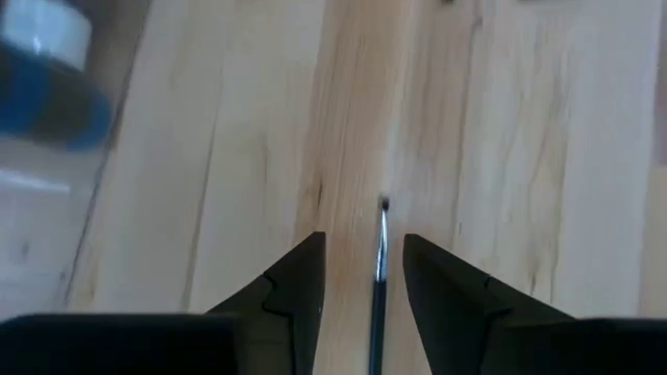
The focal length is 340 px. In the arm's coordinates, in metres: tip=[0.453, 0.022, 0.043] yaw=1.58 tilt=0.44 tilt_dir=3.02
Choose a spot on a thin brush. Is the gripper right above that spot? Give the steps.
Thin brush: at (379, 259)
Where the gripper would land: (349, 236)
Gap right in the picture ≈ 0.015 m
Gap up in the picture ≈ -0.011 m
Picture right, in the arm's axes = (cos(yaw), sin(yaw)) = (cos(1.58), sin(1.58)) = (-0.009, 1.000)
Picture up, in the arm's axes = (-sin(yaw), cos(yaw)) = (-1.000, -0.009)
Move = gap right · picture right + gap up · picture up = 0.015 · (-0.009, 1.000) + (-0.011) · (-1.000, -0.009) = (0.011, 0.015) m
New position = tip + move = (0.453, 0.022) + (0.011, 0.015) = (0.464, 0.037) m
Distance to move = √(0.011² + 0.015²) = 0.019 m
Lined up (within 0.02 m)? 0.019 < 0.02, so yes
